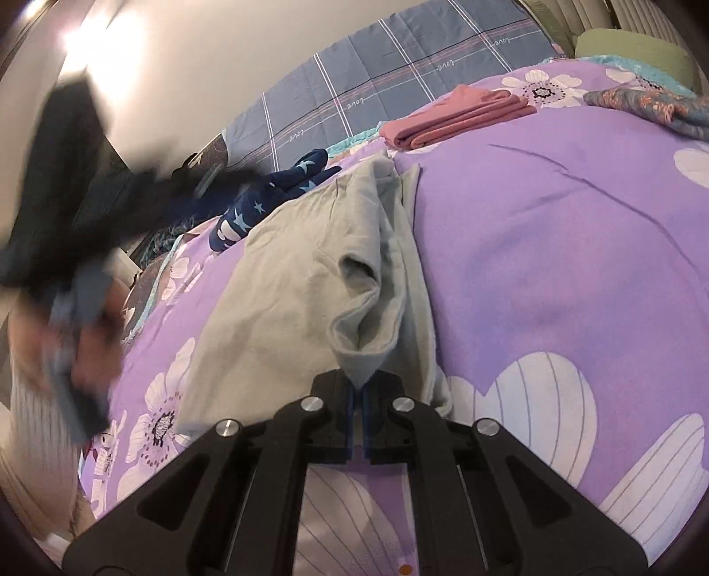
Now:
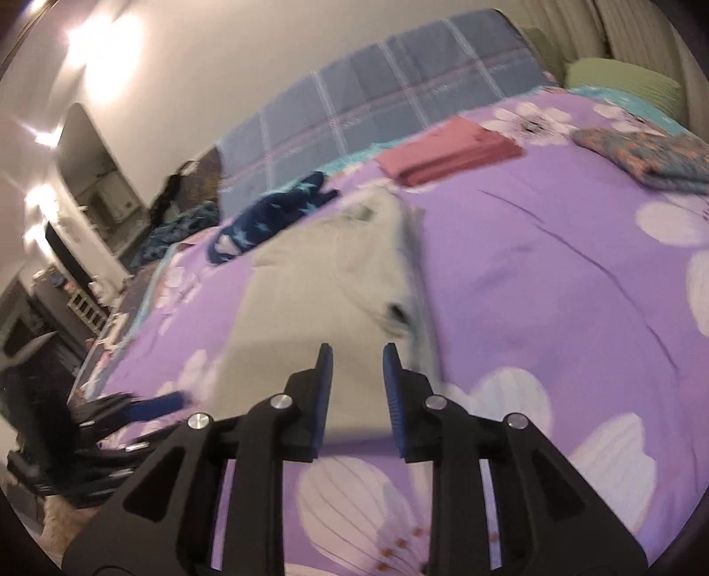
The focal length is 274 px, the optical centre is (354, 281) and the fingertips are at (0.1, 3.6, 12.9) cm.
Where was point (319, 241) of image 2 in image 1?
[305, 212]
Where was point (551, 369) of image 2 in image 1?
[593, 351]
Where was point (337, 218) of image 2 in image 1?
[329, 187]
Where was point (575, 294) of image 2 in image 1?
[616, 250]
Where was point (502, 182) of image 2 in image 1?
[513, 134]
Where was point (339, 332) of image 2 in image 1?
[315, 306]
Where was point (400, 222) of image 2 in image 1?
[392, 181]
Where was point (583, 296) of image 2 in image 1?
[626, 252]
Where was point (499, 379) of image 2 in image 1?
[521, 367]
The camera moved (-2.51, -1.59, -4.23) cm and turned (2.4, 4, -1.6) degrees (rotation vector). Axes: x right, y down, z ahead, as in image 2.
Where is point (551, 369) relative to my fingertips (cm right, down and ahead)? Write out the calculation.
Same point in image 1: (593, 351)
Lens distortion: too large to triangulate
Depth ≈ 11.8 cm
Right of the camera ≈ 11.0 cm
Down from the camera ≈ 4.9 cm
Offset = (right, down, depth) − fingertips = (11.0, 4.9, 11.8) − (0.1, 3.6, 12.9) = (10.9, 1.3, -1.1) cm
Between the fingers? no
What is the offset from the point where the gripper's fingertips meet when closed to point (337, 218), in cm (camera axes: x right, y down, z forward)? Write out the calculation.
Same point in image 1: (329, 187)
Lens distortion: small
Corrected for the turn = (329, 187) rotated by (-2.4, -4, 1.6) degrees = (312, 198)
Shift in x = 312 − 337 = -25 px
Pixels from centre = 312 − 354 = -42 px
Depth = (focal length × move right − pixels from centre × move ahead) / shift = (274 × (-2.51) − (-42) × (-4.23)) / (-25) = (-687.74 − 177.66) / (-25) = -865.4 / (-25) = 34.6 cm
Right of the camera ≈ -2.1 cm
Down from the camera ≈ -8.2 cm
Offset = (right, down, depth) − fingertips = (-2.1, -8.2, 34.6) − (0.1, 3.6, 12.9) = (-2.2, -11.8, 21.7) cm
Between the fingers? no
